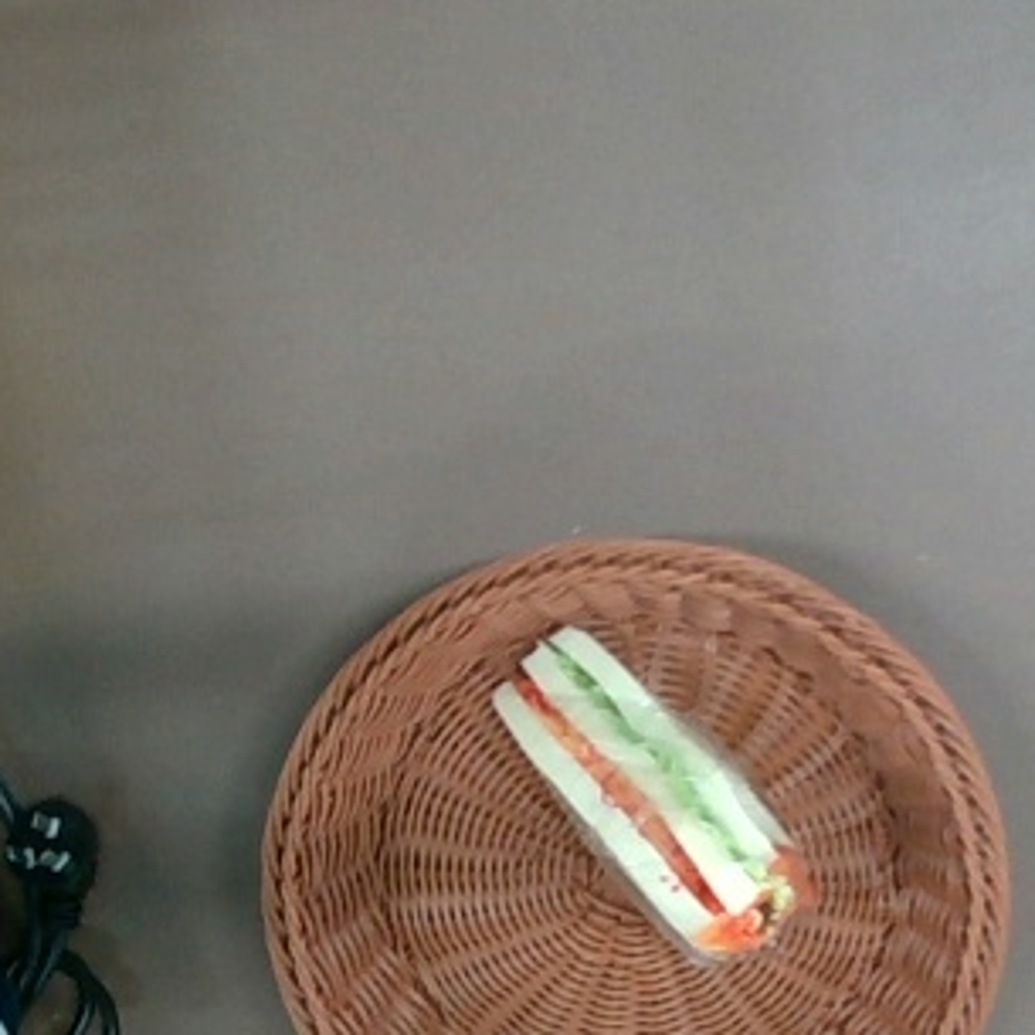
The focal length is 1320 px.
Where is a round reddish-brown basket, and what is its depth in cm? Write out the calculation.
Location: (476, 975)
Edges: (266, 887), (1006, 887)
Apparent size = 1006 − 266 = 740 px
Real size ≈ 29.1 cm
Distance from the camera = focal length × real size ÷ apparent size = 1320 × 29.1 ÷ 740 = 51.9 cm
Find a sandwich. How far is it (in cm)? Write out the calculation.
Location: (670, 812)
Edges: (534, 653), (773, 935)
Apparent size = √((773 − 534)² + (935 − 653)²) = 370 px
Real size ≈ 14.3 cm
Distance from the camera = focal length × real size ÷ apparent size = 1320 × 14.3 ÷ 370 = 51.0 cm
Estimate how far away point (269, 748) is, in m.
0.568
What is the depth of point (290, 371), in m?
0.534
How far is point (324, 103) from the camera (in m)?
0.512
